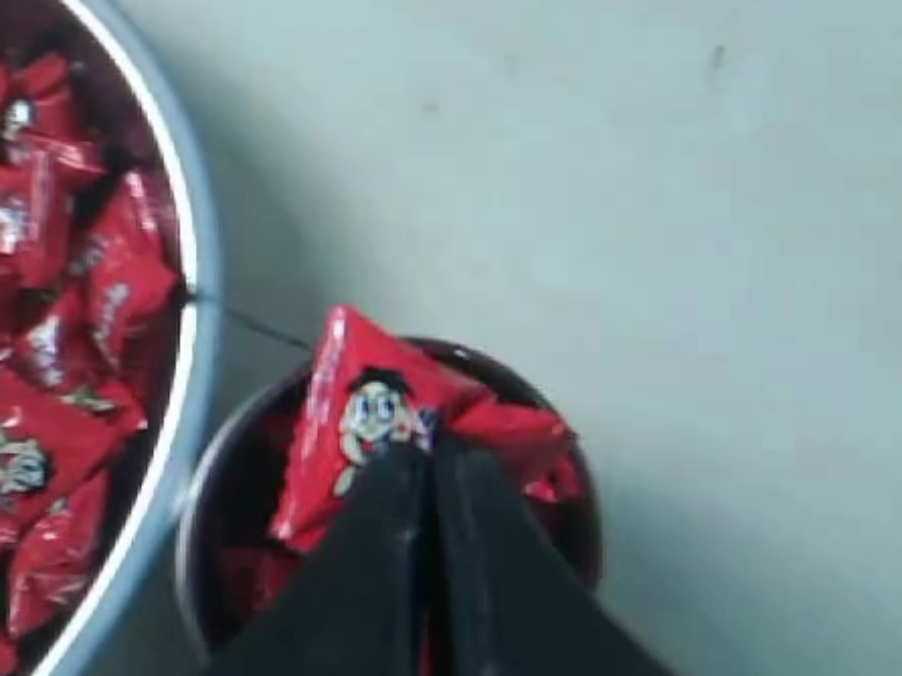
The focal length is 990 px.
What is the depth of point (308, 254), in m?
0.26
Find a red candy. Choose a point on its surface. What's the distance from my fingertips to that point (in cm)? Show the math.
Where the fingertips would meet: at (431, 509), depth ≈ 12.0 cm
Red candy: at (37, 448), depth ≈ 21.0 cm
Ahead = object depth − fingertip depth = 21.0 − 12.0 = 9.0 cm
Right of the fingertips ≈ -8.3 cm
Down from the fingertips ≈ 1.1 cm
Distance = √(ahead² + right² + down²) = √(9.0² + (-8.3)² + 1.1²) = 12.3 cm
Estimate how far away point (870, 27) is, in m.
0.29
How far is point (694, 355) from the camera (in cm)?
25.2
